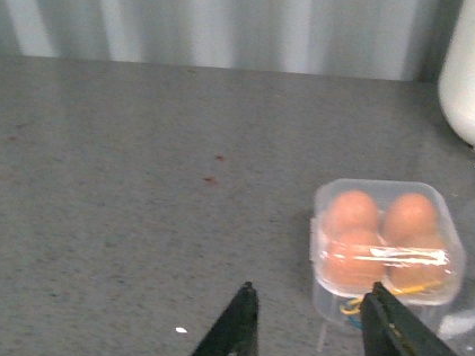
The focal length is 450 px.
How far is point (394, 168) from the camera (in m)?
0.501
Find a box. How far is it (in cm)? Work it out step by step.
Position in the image: (385, 231)
Opposite edges: (310, 253), (463, 255)
Apparent size = √((463 - 310)² + (255 - 253)²) = 153 px
Real size ≈ 10.2 cm
Depth = focal length × real size / apparent size = 450 × 10.2 / 153 = 30.0 cm
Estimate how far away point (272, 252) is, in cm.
37.8
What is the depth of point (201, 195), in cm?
44.4
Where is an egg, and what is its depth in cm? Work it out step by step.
Position in the image: (410, 216)
Opposite edges: (382, 226), (435, 207)
Apparent size = √((435 - 382)² + (226 - 207)²) = 56 px
Real size ≈ 4.3 cm
Depth = focal length × real size / apparent size = 450 × 4.3 / 56 = 34.6 cm
